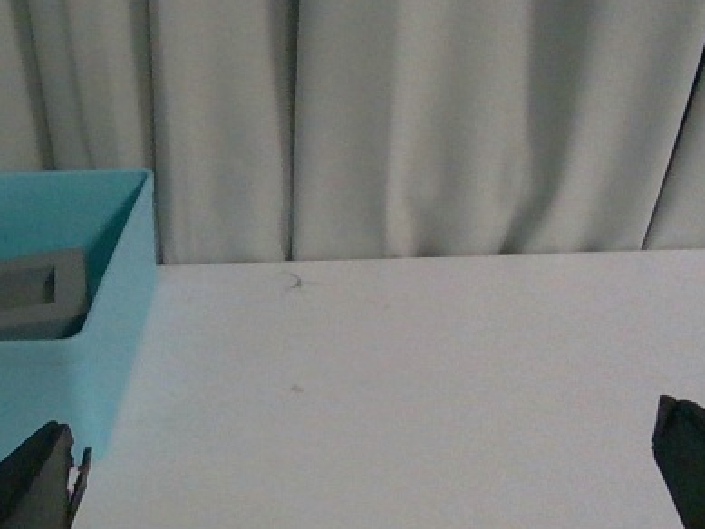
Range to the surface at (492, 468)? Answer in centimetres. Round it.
Its depth is about 46 cm.

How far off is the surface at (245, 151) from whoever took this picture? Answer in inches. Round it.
It's 23 in away.

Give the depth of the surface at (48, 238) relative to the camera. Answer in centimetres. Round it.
Around 59 cm.

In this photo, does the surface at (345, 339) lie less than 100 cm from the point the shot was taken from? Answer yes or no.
Yes.

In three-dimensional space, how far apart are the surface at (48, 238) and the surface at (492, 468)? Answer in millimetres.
About 394 mm.

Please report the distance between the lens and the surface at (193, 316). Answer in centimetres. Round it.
I'd say 58 cm.

